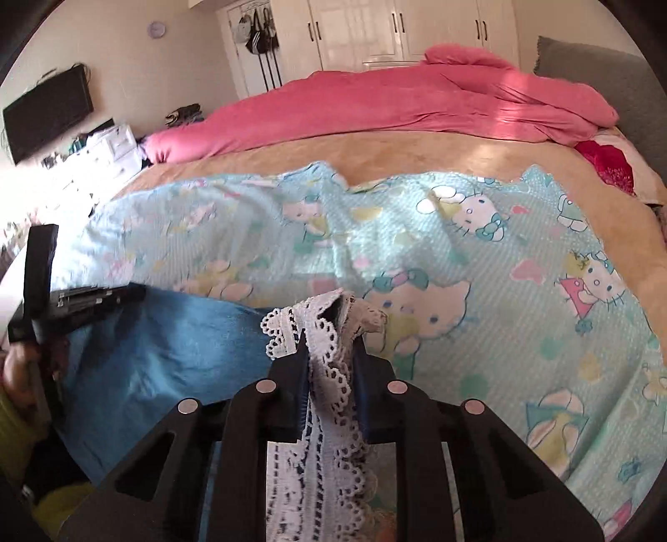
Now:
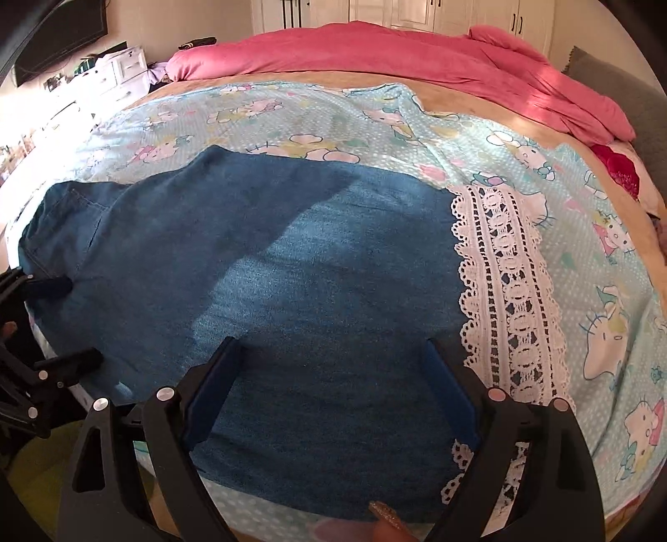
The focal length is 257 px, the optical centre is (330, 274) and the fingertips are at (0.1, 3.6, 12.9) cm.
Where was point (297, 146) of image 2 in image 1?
[207, 278]
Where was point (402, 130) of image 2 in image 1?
[315, 226]
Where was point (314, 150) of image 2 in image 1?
[217, 284]
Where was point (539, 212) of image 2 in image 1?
[454, 312]
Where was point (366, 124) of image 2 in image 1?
[279, 229]
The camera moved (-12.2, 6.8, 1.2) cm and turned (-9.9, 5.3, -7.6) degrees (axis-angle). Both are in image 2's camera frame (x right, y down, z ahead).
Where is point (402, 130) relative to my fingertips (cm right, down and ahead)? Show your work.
Match in image 1: (315, 226)
Lens distortion: too large to triangulate
Depth by eye ≈ 26.9 cm
Right of the camera ≈ 8.7 cm
Down from the camera ≈ -17.6 cm
From the fingertips = (right, down, depth) - fingertips = (8.7, -17.6, 26.9) - (0.1, 3.6, 12.9) = (8.6, -21.2, 14.0) cm
Between the fingers? no
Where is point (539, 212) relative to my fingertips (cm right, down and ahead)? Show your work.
Match in image 1: (454, 312)
Lens distortion: too large to triangulate
Depth by eye ≈ 17.6 cm
Right of the camera ≈ 19.6 cm
Down from the camera ≈ -5.9 cm
From the fingertips = (right, down, depth) - fingertips = (19.6, -5.9, 17.6) - (0.1, 3.6, 12.9) = (19.5, -9.5, 4.7) cm
Between the fingers? no
